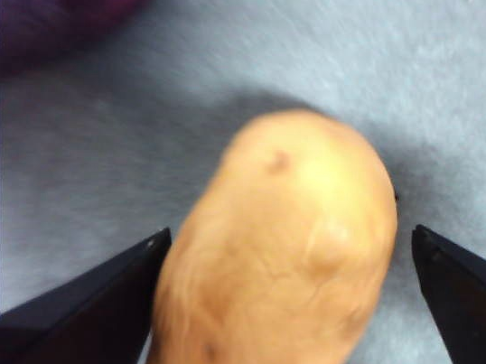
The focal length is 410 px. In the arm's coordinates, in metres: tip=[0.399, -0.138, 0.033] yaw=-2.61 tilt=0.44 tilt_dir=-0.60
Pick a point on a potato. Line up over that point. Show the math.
Potato: at (278, 247)
Where the gripper would land: (292, 240)
Gap right in the picture ≈ 0.004 m
Gap up in the picture ≈ 0.005 m
Picture right, in the arm's axes = (cos(yaw), sin(yaw)) = (cos(-2.61), sin(-2.61)) = (-0.862, -0.507)
Picture up, in the arm's axes = (-sin(yaw), cos(yaw)) = (0.507, -0.862)
Move = gap right · picture right + gap up · picture up = 0.004 · (-0.862, -0.507) + 0.005 · (0.507, -0.862) = (-0.001, -0.006) m
Target = tip + move = (0.399, -0.138) + (-0.001, -0.006) = (0.398, -0.144) m
Distance to move = √((-0.001)² + (-0.006)²) = 0.006 m
Lined up already (within 0.02 m)? 0.006 < 0.02, so yes
